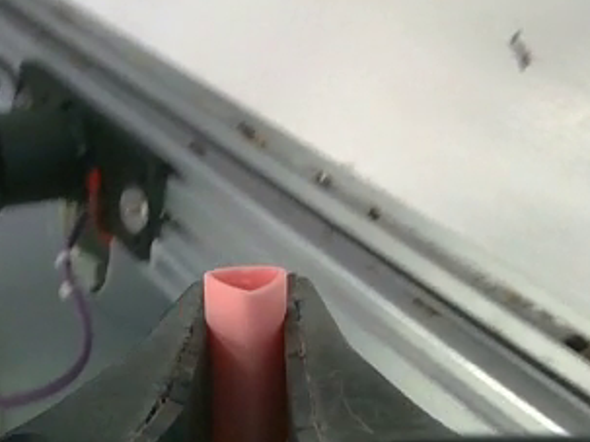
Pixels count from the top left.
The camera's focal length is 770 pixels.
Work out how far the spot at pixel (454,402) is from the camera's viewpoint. 0.296 meters.
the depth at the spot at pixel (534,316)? 0.265 meters.
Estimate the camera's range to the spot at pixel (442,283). 0.296 meters.
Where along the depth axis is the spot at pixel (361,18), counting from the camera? 0.301 meters.
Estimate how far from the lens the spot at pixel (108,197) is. 0.480 meters.
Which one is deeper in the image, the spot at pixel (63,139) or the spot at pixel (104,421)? The spot at pixel (63,139).
